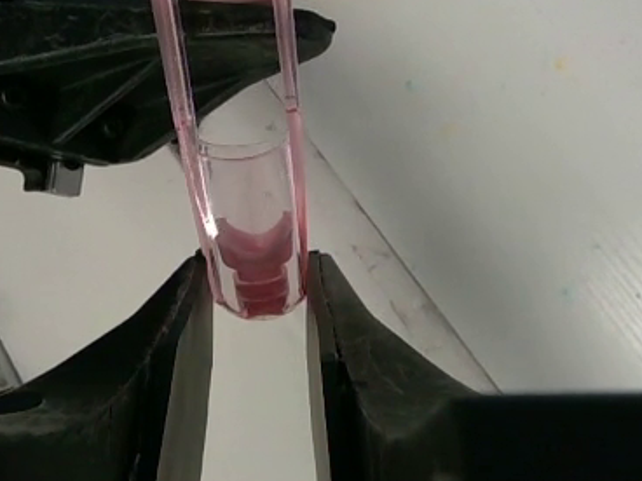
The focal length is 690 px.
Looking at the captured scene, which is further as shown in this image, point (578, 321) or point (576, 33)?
point (578, 321)

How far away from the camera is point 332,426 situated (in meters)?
0.084

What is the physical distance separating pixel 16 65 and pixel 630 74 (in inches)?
10.74

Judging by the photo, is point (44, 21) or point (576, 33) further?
point (576, 33)

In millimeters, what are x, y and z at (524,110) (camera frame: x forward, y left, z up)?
(348, -102, 66)

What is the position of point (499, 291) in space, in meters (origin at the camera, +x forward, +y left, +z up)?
(0.376, -0.095, -0.027)

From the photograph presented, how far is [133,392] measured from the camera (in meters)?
0.078

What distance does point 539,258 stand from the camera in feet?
1.176

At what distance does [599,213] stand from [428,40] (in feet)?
0.416

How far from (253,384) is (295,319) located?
7.0cm

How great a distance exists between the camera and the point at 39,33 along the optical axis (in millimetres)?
137

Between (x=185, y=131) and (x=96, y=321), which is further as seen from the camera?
(x=96, y=321)

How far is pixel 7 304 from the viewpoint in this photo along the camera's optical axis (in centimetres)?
73.9

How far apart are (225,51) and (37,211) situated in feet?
1.902

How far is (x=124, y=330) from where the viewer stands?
10.1 centimetres

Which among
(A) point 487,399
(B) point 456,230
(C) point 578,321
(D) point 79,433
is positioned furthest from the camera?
(B) point 456,230

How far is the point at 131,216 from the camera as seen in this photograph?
570mm

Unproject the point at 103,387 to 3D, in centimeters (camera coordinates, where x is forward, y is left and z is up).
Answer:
(7.9, 2.5, -1.7)

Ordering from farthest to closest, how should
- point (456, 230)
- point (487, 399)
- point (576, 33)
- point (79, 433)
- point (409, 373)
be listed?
point (456, 230) > point (576, 33) > point (409, 373) > point (79, 433) > point (487, 399)

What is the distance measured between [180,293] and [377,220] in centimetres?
30.7

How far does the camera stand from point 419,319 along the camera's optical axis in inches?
16.13

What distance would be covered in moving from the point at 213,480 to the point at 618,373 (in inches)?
13.31

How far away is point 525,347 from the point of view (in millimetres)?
373
